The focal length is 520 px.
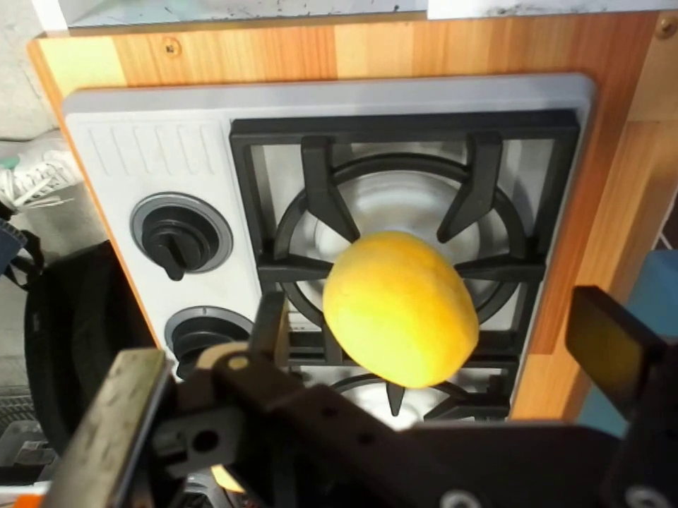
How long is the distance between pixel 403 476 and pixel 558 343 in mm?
295

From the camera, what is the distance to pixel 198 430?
0.10 m

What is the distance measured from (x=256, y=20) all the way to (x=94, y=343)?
0.80 m

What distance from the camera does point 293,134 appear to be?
21.7 centimetres

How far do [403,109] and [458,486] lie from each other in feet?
0.57

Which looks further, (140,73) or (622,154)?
(622,154)

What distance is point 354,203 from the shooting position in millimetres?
238

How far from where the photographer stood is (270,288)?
0.27 meters

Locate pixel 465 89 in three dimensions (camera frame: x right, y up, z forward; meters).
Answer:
(0.054, 0.070, 0.219)

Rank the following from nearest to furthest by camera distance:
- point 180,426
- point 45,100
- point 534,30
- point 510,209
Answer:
1. point 180,426
2. point 534,30
3. point 510,209
4. point 45,100

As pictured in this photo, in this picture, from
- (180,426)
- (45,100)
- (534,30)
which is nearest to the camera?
(180,426)

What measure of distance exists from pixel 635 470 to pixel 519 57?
18.7cm

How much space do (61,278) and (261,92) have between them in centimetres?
94.1

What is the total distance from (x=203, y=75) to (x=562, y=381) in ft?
1.00

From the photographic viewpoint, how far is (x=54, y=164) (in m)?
0.81

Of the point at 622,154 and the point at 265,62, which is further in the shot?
the point at 622,154

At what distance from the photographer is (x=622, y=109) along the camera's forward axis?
23.3 cm

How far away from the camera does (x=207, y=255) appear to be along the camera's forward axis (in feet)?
0.85

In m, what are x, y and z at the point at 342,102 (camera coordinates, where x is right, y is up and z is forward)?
(0.002, 0.064, 0.219)

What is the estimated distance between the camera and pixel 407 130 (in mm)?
214

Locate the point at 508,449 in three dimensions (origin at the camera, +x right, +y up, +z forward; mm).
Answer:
(30, -35, 92)

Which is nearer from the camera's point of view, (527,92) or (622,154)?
(527,92)

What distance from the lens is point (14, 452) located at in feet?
3.89
